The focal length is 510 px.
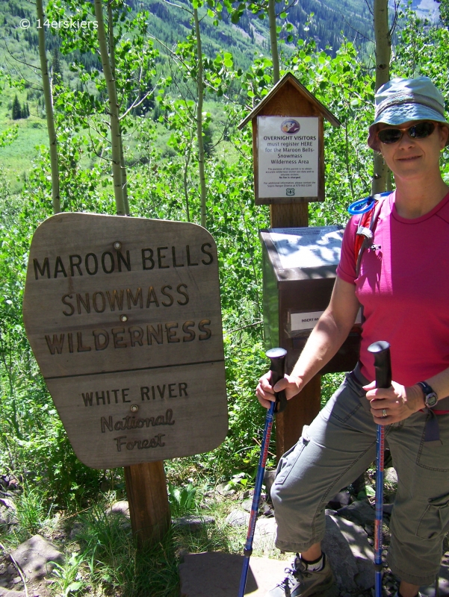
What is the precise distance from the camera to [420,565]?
2066mm

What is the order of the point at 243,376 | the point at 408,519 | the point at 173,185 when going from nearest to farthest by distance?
the point at 408,519 < the point at 243,376 < the point at 173,185

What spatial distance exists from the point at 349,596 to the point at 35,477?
2138 millimetres

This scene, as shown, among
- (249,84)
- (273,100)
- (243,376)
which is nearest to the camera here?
(273,100)

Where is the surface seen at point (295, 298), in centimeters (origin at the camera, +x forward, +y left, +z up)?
(262, -36, 0)

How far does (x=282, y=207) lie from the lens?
311cm

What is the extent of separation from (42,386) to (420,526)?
3.07 m

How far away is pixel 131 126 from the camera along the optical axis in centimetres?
827

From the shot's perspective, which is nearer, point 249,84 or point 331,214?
point 249,84

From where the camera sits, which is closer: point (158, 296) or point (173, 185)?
point (158, 296)

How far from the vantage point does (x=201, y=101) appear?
571 centimetres

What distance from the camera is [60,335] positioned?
86.6 inches

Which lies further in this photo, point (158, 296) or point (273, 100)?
point (273, 100)

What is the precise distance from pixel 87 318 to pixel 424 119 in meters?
1.56

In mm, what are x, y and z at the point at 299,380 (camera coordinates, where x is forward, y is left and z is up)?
(2217, -322, -352)

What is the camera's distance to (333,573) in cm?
250

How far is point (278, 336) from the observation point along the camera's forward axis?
8.91 feet

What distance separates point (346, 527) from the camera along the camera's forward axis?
9.20 feet

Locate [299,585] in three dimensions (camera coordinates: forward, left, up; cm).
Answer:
(229, -34, -128)

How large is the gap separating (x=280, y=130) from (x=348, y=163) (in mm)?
3442

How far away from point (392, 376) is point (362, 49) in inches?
241

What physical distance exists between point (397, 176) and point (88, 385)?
1569 mm

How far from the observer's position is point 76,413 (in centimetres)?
227
